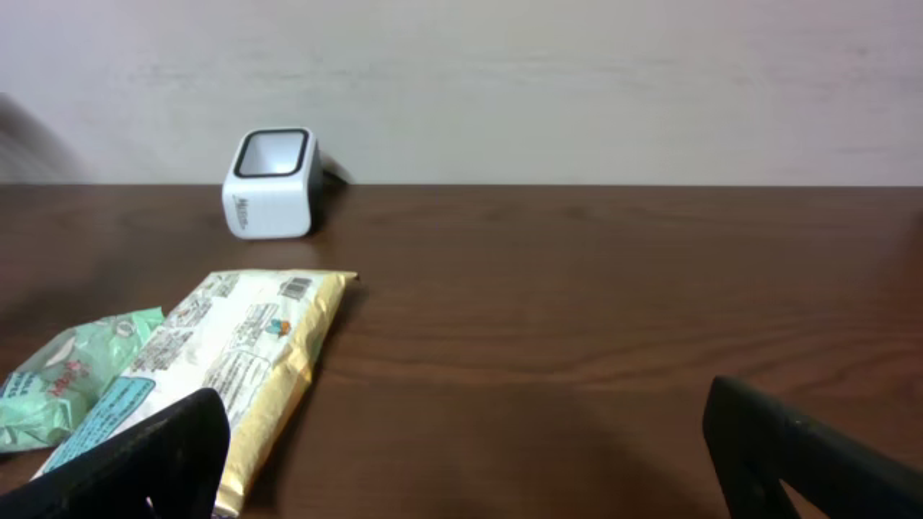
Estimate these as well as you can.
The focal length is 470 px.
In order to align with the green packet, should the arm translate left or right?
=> left
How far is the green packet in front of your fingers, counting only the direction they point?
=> 14.3 cm
